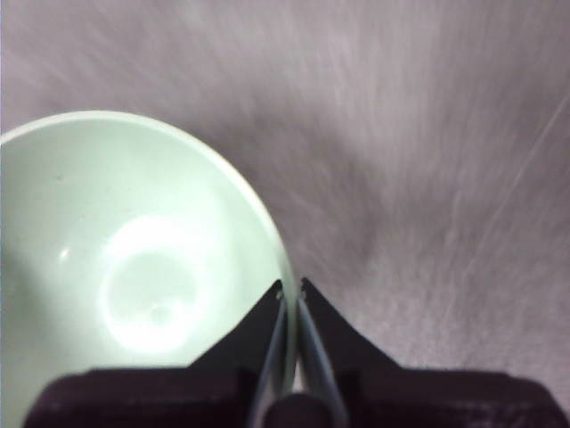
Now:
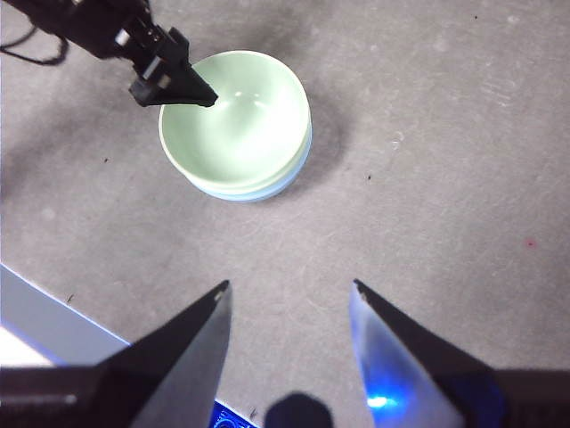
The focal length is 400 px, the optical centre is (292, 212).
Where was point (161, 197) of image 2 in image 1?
out of view
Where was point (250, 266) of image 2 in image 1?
out of view
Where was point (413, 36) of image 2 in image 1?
[148, 18]
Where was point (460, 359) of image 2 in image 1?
on the gripper
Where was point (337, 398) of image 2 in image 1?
out of view
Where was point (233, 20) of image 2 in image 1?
out of view
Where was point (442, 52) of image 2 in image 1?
[204, 32]
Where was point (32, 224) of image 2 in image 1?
out of view
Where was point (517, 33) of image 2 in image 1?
out of view
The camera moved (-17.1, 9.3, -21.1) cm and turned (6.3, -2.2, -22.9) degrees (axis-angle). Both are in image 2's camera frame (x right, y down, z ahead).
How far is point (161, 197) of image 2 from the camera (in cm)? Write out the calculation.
Same point in image 1: out of view, so can't triangulate
Estimated depth ≈ 44.0 cm
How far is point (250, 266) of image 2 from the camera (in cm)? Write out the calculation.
Same point in image 1: out of view, so can't triangulate
Estimated depth ≈ 39.9 cm
